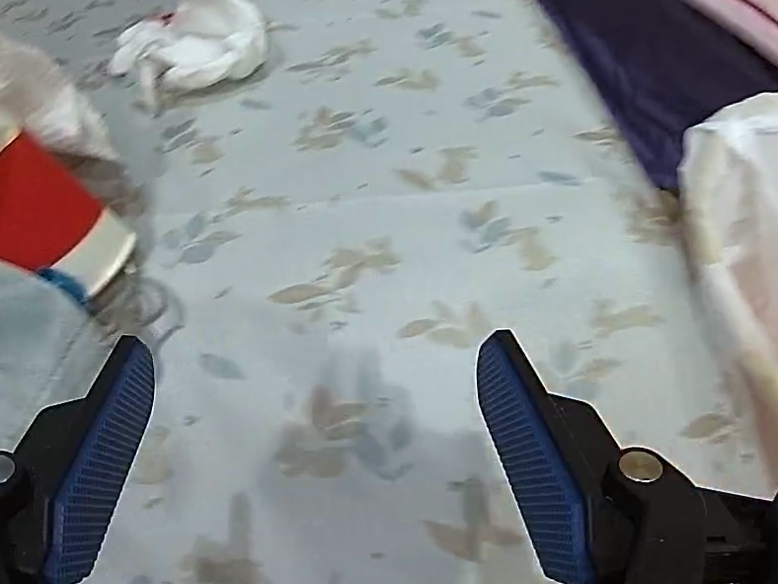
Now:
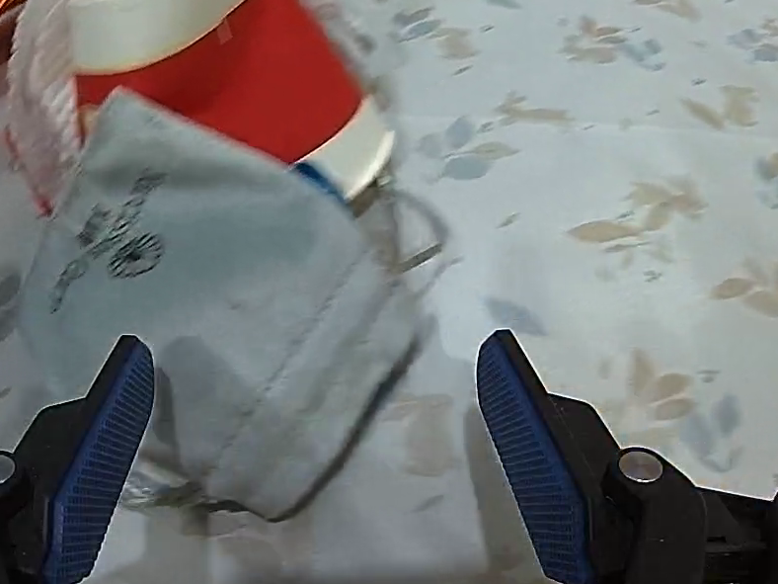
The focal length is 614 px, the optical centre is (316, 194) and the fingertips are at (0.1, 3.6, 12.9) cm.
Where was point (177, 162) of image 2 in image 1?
out of view
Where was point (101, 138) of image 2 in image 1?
out of view
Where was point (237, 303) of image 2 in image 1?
[1, 365]
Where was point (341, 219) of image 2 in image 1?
[69, 306]
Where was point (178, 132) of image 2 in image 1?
out of view
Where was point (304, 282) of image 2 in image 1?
[45, 348]
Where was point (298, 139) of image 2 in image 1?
[44, 253]
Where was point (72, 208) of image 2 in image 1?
out of view
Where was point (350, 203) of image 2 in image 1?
[95, 291]
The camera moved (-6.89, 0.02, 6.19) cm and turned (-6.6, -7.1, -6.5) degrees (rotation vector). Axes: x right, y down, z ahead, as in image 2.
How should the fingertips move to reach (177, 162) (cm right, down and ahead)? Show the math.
Same point in image 1: out of view, so can't triangulate
Depth ≈ 14.0 cm
Right of the camera = (x − centre x) × depth ÷ focal length = (177 − 316) × 14.0 ÷ 614 = -3.2 cm
Down from the camera = (y − centre y) × depth ÷ focal length = (162 − 194) × 14.0 ÷ 614 = -0.7 cm
Offset = (right, down, depth) − fingertips = (-3.2, -0.7, 14.0) − (0.1, 3.6, 12.9) = (-3.3, -4.3, 1.1) cm
If I closed now, would that point be between the fingertips? no
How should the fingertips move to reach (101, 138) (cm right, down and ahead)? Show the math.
Same point in image 1: out of view, so can't triangulate
Depth ≈ 13.6 cm
Right of the camera ≈ -5.0 cm
Down from the camera ≈ -1.3 cm
Offset = (right, down, depth) − fingertips = (-5.0, -1.3, 13.6) − (0.1, 3.6, 12.9) = (-5.1, -4.9, 0.7) cm
If I closed now, would that point be between the fingertips? no
